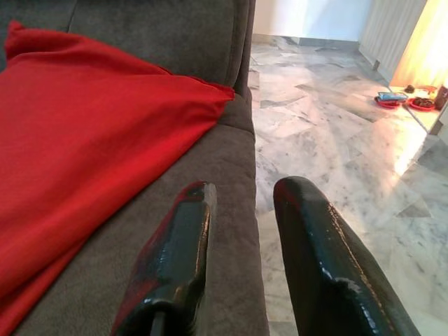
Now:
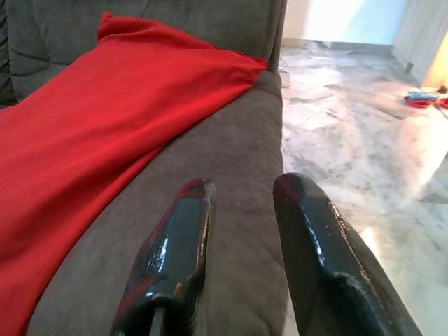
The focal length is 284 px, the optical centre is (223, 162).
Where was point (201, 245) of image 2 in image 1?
on the gripper
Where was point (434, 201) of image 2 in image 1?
[412, 214]
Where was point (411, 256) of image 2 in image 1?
[395, 282]
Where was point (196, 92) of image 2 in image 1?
[138, 144]
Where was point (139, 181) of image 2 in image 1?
[36, 324]
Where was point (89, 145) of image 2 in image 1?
out of view
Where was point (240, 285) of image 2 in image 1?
out of view
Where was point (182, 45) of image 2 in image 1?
[122, 69]
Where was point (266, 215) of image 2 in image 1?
out of view
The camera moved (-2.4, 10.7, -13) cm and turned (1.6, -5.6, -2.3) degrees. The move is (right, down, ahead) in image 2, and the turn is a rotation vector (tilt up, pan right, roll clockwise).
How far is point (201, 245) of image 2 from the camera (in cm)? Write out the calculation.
Same point in image 1: it moves with the camera, so can't triangulate
Depth by eye ≈ 6.1 cm
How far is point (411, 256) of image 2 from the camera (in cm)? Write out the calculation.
Same point in image 1: (395, 282)
Lens distortion: small
With the camera's turn undone = (395, 282) rotated by (-1.6, 5.6, 2.3) degrees = (432, 308)
Parallax in y = 308 − 256 = 52 px
Pixels from centre = 308 − 162 = 146 px
Depth = (focal length × move down − pixels from centre × move ahead) ÷ parallax = (284 × 10.7 − 146 × (-13)) ÷ 52 = (3038.8 − (-1898)) ÷ 52 = 4936.8 ÷ 52 = 94.9 cm
